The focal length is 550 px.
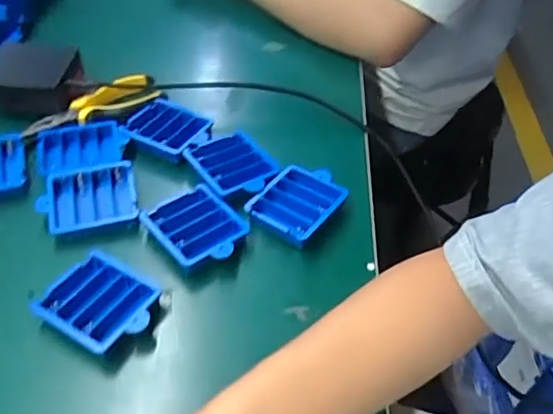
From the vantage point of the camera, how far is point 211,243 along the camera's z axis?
44.4 centimetres

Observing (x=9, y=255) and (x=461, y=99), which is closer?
(x=9, y=255)

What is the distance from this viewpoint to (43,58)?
1.819 feet

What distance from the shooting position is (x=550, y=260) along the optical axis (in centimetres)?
32.4

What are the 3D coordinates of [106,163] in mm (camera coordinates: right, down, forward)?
(-150, -38, 488)

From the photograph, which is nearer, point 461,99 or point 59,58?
point 59,58

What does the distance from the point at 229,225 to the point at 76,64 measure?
254 millimetres

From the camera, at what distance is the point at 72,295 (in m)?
0.405

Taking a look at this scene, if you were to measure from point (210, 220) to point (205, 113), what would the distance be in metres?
0.169

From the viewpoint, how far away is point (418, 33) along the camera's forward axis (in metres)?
0.616

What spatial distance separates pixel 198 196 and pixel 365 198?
21.6cm

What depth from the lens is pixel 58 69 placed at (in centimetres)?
53.6

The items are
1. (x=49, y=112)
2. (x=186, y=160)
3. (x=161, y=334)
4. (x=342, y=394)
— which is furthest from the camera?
(x=49, y=112)

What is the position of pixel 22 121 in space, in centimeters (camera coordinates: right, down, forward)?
(-25.8, -8.8, 56.7)

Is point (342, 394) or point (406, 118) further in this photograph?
point (406, 118)

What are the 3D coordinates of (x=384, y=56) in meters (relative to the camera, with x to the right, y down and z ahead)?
(0.127, -0.177, 0.638)

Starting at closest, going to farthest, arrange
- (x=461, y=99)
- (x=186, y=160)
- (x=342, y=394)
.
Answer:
(x=342, y=394), (x=186, y=160), (x=461, y=99)

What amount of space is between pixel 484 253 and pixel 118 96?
38.4 cm

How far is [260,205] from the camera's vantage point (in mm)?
468

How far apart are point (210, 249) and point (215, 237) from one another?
16 millimetres

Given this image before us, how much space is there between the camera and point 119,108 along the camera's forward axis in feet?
1.798

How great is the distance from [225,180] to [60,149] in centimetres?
17.2

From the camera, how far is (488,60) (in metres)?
0.804
